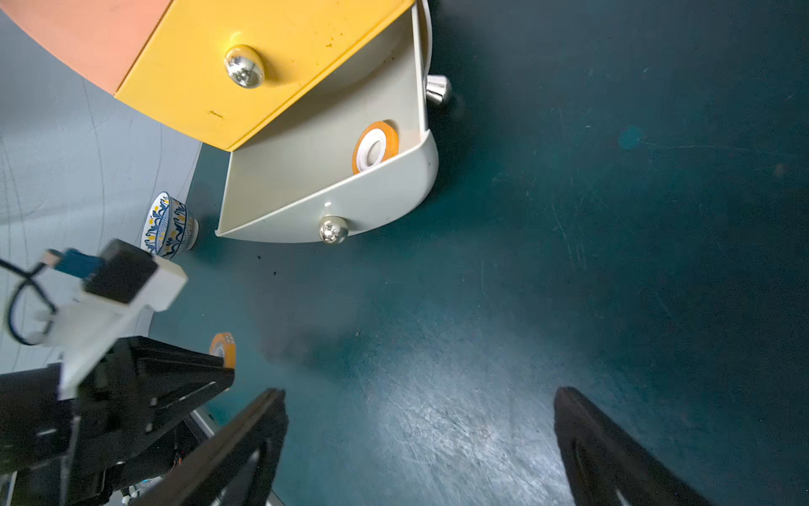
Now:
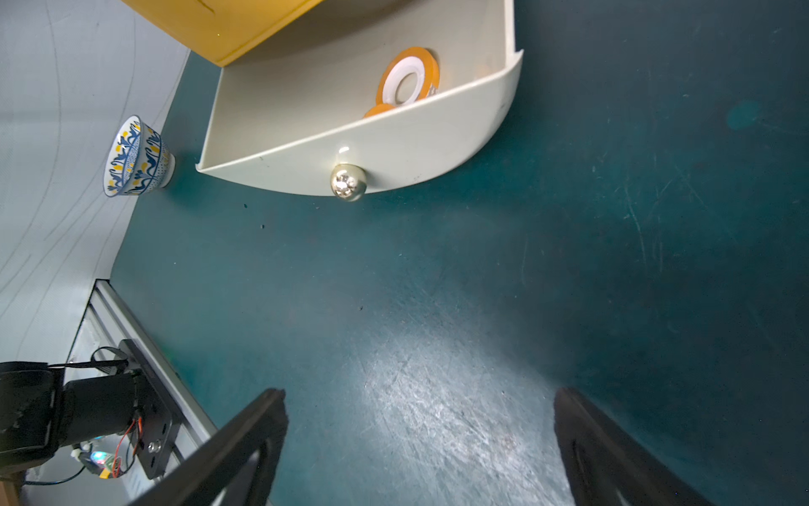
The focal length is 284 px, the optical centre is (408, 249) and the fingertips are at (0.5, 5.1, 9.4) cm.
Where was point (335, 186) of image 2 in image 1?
[323, 234]
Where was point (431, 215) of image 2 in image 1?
[407, 246]
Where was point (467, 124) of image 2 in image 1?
[409, 179]
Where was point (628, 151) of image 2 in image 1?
[551, 175]
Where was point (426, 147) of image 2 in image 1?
[388, 195]
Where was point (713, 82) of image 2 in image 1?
[606, 114]
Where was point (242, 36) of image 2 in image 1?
[243, 129]
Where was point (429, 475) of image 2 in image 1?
[424, 472]
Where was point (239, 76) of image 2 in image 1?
[245, 156]
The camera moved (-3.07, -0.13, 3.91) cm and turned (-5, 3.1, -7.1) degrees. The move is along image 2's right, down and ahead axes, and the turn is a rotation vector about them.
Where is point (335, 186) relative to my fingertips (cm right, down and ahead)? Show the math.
Same point in image 1: (323, 234)
Lens distortion: small
With the camera's turn undone = (323, 234) rotated by (5, -3.1, 7.1) degrees = (309, 197)
Disparity in x = 309 - 335 = -26 px
Pixels from centre = 309 - 408 = -99 px
Depth = (focal length * move right - pixels from centre * move ahead) / disparity = (284 * (-3.07) - (-99) * 3.91) / (-26) = (-871.88 - (-387.09)) / (-26) = -484.79 / (-26) = 18.6 cm
Right of the camera ~ -4.8 cm
Down from the camera ~ -3.8 cm
From the fingertips = (right, down, depth) - fingertips = (-4.8, -3.8, 18.6) - (0.5, 5.1, 9.4) = (-5.3, -8.9, 9.2) cm
Between the fingers? no
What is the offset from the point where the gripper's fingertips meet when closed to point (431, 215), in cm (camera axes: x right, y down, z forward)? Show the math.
Same point in image 1: (407, 246)
Lens distortion: small
With the camera's turn undone = (407, 246) rotated by (5, -3.1, 7.1) degrees = (394, 220)
Disparity in x = 394 - 431 = -37 px
Pixels from centre = 394 - 408 = -14 px
Depth = (focal length * move right - pixels from centre * move ahead) / disparity = (284 * (-3.07) - (-14) * 3.91) / (-37) = (-871.88 - (-54.74)) / (-37) = -817.14 / (-37) = 22.1 cm
Right of the camera ~ 1.8 cm
Down from the camera ~ -2.4 cm
From the fingertips = (right, down, depth) - fingertips = (1.8, -2.4, 22.1) - (0.5, 5.1, 9.4) = (1.3, -7.5, 12.7) cm
Between the fingers? no
